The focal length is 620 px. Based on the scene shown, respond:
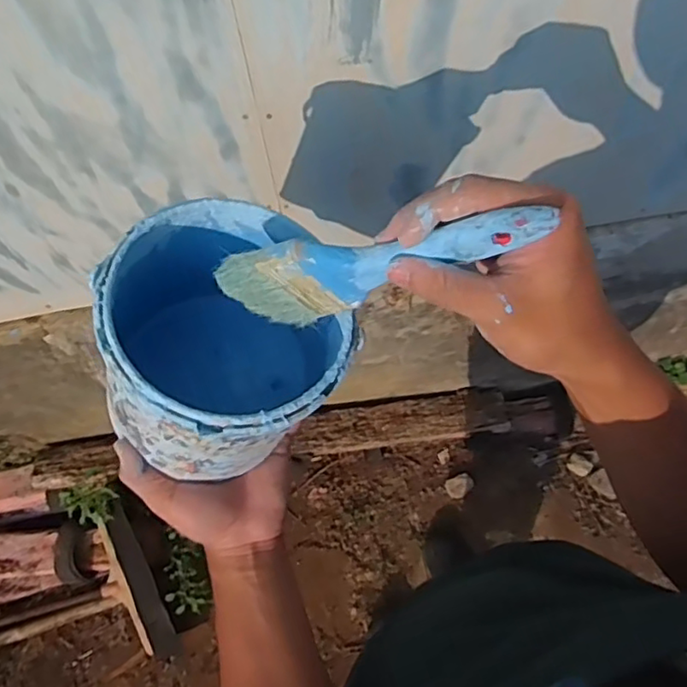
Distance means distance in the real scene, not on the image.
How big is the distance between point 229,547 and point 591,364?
0.302 metres

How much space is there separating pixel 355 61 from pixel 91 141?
26.6 centimetres

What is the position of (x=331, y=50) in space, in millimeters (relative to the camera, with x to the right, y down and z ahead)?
(-10, -261, 550)

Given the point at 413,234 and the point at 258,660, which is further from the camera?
the point at 258,660

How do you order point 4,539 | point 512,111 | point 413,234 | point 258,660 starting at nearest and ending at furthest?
1. point 413,234
2. point 258,660
3. point 512,111
4. point 4,539

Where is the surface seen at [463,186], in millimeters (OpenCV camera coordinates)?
(60, -78, 306)

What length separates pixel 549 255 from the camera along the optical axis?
0.307 m

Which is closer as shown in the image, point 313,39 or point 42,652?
point 313,39

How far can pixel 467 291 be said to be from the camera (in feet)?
1.029

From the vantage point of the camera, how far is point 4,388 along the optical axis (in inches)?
42.25

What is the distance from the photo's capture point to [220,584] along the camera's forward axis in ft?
1.583

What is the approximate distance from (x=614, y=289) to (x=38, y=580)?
4.572 ft

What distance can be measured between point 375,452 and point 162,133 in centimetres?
104.0

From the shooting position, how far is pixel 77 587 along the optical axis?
141.7cm

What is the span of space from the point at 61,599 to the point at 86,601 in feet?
0.212

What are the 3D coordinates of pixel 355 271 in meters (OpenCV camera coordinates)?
(0.006, -0.040, 0.342)

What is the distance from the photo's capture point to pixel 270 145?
0.648m

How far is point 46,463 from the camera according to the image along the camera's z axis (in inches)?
53.56

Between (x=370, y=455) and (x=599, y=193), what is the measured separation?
0.862 metres

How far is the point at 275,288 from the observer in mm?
370

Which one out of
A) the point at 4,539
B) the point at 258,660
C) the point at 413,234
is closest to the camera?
the point at 413,234

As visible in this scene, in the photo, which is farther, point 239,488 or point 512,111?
point 512,111

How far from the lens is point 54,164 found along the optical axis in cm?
61.8
